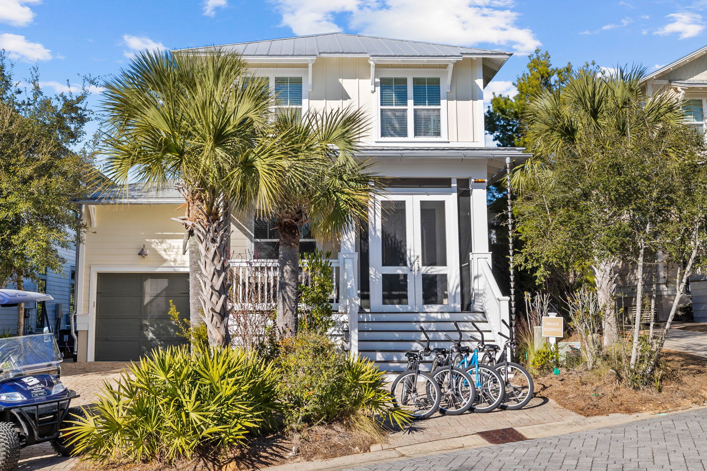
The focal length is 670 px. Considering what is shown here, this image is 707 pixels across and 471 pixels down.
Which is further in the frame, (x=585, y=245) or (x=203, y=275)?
(x=585, y=245)

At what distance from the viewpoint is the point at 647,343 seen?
11135mm

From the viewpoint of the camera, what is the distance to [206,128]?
326 inches

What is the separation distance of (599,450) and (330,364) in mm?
3191

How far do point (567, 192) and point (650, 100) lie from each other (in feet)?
13.1

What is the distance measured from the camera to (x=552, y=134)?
14.9 metres

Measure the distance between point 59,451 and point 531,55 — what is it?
18.9 metres

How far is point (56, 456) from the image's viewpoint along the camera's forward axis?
8.04 meters

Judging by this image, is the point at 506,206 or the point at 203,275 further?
the point at 506,206

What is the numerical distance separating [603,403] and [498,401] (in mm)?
1607

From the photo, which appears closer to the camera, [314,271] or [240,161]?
[240,161]

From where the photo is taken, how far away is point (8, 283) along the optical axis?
1436cm

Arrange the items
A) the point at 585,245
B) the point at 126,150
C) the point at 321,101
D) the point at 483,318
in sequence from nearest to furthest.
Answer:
the point at 126,150 < the point at 585,245 < the point at 483,318 < the point at 321,101

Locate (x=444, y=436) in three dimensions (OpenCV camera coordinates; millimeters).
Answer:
(1165, 2588, 8803)

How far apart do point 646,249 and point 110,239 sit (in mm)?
11927

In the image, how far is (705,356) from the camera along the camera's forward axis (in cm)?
1365

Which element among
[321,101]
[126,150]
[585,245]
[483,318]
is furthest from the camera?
[321,101]

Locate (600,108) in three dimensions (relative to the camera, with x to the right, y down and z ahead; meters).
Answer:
(5.31, -2.74, 14.69)

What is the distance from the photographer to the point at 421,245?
15237 mm

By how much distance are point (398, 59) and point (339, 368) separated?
383 inches

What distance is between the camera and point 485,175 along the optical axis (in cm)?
1518

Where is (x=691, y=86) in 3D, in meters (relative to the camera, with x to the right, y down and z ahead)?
(10.45, -4.63, 21.22)

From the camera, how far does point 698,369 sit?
12.3 meters
